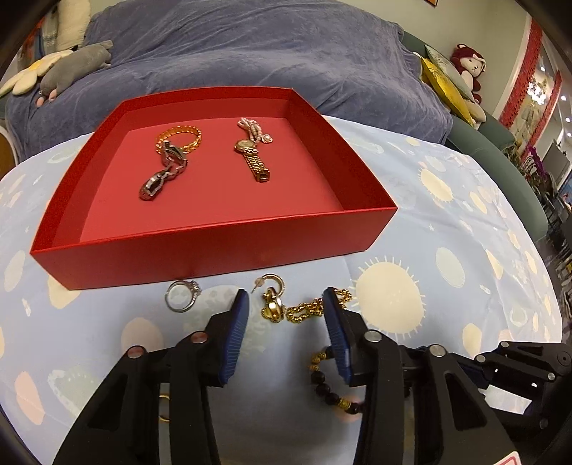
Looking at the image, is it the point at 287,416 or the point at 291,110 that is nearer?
the point at 287,416

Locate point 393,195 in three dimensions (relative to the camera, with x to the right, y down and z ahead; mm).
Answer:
(118, -51, 224)

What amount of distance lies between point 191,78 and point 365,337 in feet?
2.61

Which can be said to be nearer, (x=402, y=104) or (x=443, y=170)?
(x=443, y=170)

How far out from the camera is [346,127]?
300mm

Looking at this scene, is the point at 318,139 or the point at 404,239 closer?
the point at 404,239

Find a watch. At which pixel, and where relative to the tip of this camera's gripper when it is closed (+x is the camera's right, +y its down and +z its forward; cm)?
(252, 159), offset (-3.4, -11.5, 7.8)

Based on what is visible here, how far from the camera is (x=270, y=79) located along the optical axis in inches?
23.46

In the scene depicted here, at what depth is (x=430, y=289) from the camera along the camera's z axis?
0.16 meters

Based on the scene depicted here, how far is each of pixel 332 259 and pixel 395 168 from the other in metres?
0.19

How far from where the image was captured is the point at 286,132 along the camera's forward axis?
265 mm

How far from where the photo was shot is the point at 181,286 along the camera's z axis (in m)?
0.13

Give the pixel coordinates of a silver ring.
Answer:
(181, 295)

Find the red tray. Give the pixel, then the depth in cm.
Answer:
[215,247], 11.3 cm

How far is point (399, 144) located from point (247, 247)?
13.96 inches

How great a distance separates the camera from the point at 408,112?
2.479 ft

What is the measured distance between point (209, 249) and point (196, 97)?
0.24 metres

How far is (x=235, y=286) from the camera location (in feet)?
0.44

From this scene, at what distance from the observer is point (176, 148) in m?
0.19

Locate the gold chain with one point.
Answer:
(304, 309)

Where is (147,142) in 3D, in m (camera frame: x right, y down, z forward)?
(-0.170, -0.120, 0.210)
